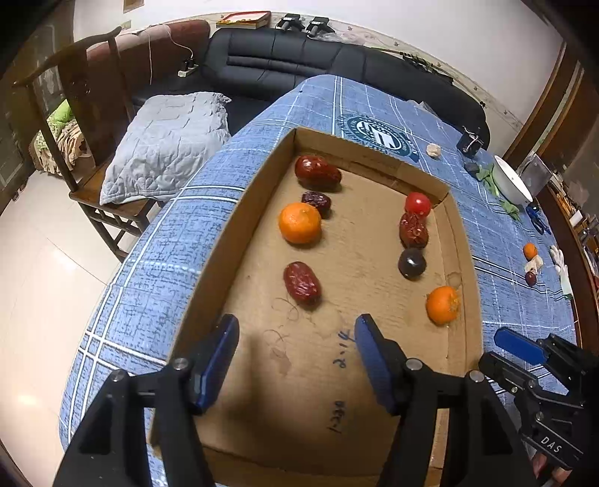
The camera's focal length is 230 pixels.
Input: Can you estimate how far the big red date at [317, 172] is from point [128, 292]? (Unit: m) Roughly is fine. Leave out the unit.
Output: 0.19
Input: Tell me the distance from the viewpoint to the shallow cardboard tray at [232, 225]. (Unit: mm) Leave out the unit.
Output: 144
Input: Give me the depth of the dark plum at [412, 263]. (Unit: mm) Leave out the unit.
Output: 173
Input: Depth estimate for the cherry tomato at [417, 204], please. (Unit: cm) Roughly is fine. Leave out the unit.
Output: 21
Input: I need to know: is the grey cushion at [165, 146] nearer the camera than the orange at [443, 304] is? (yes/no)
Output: No
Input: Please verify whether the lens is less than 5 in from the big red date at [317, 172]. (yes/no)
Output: No
